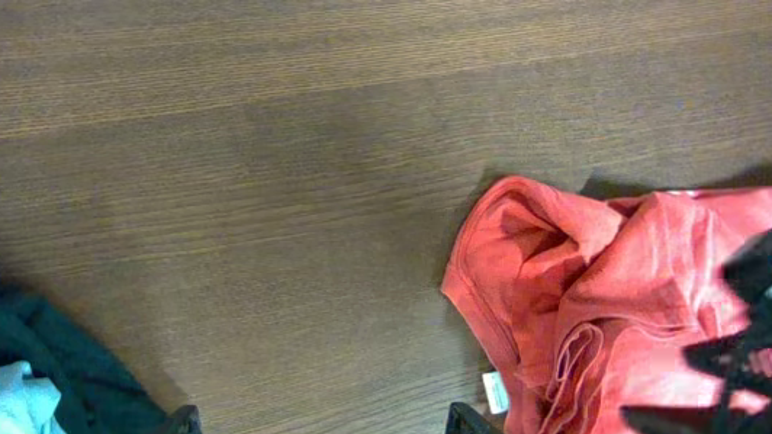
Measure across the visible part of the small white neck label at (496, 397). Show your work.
True size ~ 3.6 cm
Edge pixels: (490, 372), (501, 414)
Apparent size = sqrt((501 - 490)**2 + (414 - 372)**2) = 43 px
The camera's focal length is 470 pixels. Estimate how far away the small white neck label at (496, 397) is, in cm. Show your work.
Distance from the camera = focal length * true size / apparent size = 470 * 3.6 / 43 = 39.3 cm
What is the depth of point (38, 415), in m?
0.266
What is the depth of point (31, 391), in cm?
26.3
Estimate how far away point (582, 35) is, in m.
0.389
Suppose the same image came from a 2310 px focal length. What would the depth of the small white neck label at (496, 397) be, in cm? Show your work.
Distance from the camera = focal length * true size / apparent size = 2310 * 3.6 / 43 = 193.4 cm
